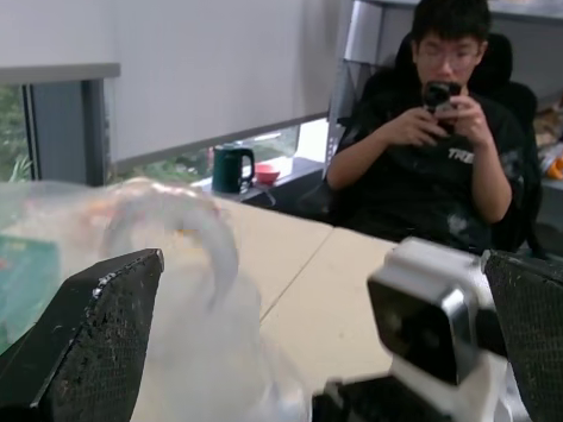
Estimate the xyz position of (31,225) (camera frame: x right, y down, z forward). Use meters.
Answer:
(-0.242, 0.014, 0.450)

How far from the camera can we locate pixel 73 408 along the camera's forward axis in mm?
62

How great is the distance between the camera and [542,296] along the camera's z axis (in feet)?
0.27

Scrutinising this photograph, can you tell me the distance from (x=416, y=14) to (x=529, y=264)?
1222mm

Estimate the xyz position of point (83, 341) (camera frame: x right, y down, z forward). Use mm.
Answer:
(-28, 19, 65)

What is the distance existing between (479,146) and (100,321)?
1117 mm

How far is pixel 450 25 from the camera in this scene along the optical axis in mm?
1103

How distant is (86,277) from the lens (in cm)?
7.8

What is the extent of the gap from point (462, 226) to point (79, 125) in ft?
2.90

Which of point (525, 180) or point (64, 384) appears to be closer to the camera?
point (64, 384)

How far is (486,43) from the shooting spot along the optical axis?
46.01 inches

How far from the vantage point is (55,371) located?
5.9cm

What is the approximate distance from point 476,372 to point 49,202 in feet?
1.41

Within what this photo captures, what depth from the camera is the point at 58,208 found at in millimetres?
468

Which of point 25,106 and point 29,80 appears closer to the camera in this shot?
point 29,80

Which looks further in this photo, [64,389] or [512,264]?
[512,264]

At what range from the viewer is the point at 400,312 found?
0.587ft

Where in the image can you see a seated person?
[439, 146]
